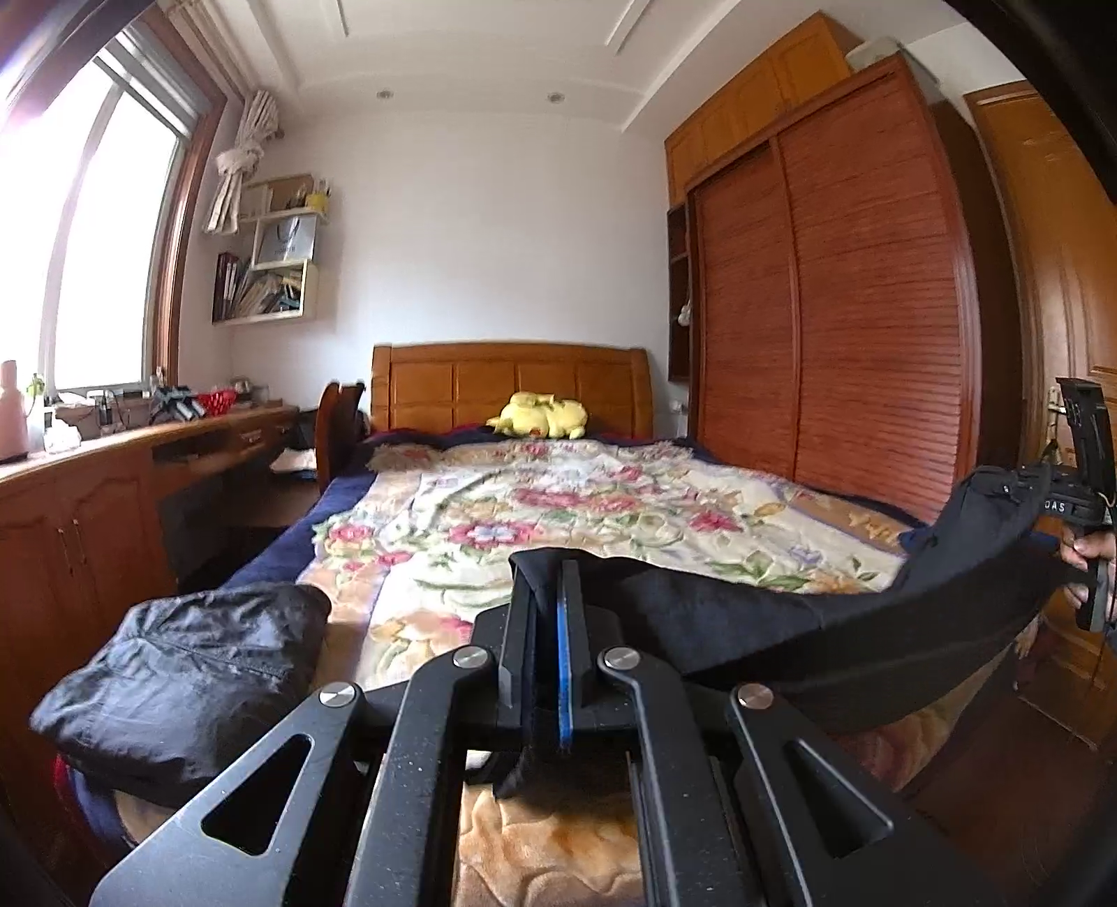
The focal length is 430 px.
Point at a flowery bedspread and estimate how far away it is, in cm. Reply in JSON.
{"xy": [409, 565], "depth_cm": 70.8}
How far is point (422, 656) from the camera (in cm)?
45.5
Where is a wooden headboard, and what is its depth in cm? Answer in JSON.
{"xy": [428, 385], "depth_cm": 194.9}
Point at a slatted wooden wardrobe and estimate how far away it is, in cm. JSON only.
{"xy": [855, 363], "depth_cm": 100.5}
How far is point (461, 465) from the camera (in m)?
1.537
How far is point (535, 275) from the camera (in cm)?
203.0
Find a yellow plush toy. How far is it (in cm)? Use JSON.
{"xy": [529, 414], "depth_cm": 186.0}
